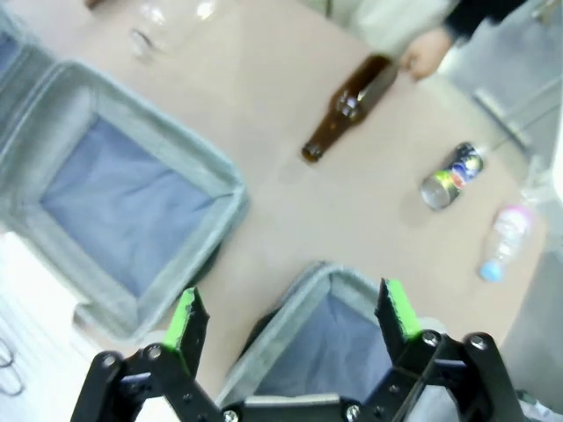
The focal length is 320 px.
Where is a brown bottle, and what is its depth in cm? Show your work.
Pixel: (361, 92)
Endpoints: (332, 96), (362, 121)
Size in pixels = √((362 − 332)² + (121 − 96)²) = 39 px
Real size ≈ 5.1 cm
Depth = focal length × real size / size in pixels = 320 × 5.1 / 39 = 41.8 cm
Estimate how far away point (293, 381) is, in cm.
36.7
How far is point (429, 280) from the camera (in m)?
0.41
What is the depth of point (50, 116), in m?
0.33
